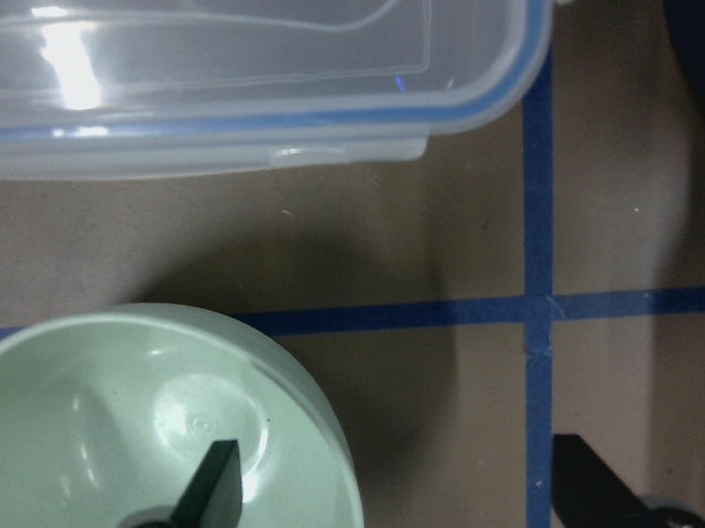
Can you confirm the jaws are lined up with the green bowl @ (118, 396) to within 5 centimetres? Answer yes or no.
No
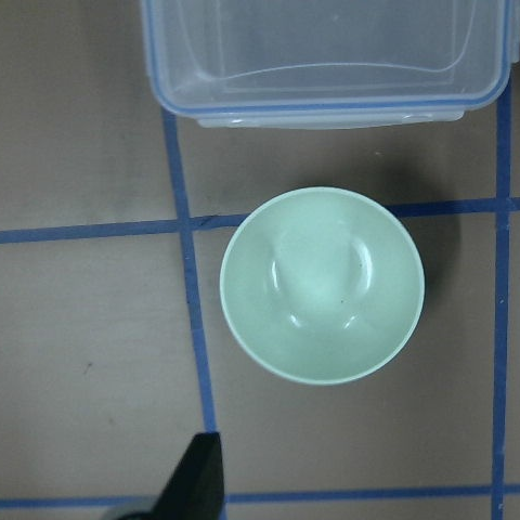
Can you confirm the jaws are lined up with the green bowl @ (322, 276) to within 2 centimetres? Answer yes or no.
No
